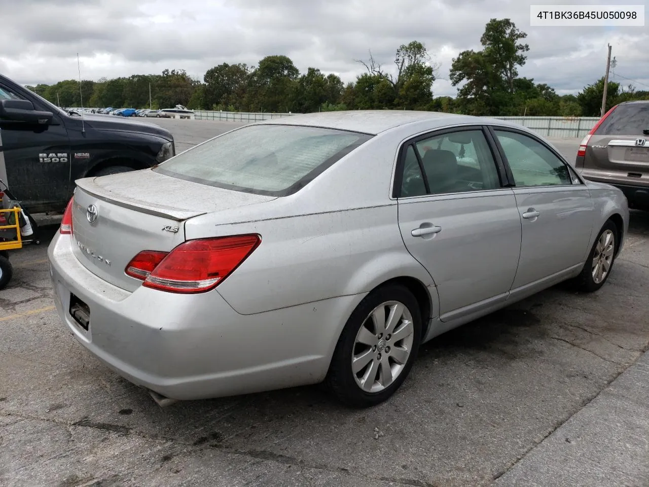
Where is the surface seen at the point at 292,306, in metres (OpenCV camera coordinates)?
(-0.14, 0.28, 2.58)

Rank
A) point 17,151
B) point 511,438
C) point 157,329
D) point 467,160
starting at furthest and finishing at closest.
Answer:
point 17,151
point 467,160
point 511,438
point 157,329

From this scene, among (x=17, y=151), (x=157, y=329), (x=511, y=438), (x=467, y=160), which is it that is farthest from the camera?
(x=17, y=151)

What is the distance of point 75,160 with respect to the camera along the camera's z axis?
6.09m

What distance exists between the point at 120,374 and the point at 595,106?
5931cm

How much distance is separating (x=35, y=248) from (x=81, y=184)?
3392 millimetres

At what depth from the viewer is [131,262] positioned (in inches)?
102

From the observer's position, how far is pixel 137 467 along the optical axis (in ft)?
8.29

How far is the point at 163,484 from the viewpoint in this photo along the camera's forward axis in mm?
2424

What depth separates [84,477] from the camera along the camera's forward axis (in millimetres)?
2455

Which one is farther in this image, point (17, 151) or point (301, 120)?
point (17, 151)

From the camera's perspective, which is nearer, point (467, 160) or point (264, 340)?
point (264, 340)

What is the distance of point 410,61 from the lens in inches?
3078

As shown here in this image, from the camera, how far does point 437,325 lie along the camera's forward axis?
11.2ft

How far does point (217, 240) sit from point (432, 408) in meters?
1.53

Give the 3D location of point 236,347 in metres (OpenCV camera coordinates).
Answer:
(-0.37, 0.44, 2.48)

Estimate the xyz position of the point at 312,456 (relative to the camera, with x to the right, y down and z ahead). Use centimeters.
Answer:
(-6, 97, 266)

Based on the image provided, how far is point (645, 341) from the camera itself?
4.17 m

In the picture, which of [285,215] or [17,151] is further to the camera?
[17,151]

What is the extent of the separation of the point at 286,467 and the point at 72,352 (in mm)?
1786

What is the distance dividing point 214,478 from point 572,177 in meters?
3.55

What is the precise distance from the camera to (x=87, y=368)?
3.42 meters

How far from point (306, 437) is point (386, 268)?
35.7 inches
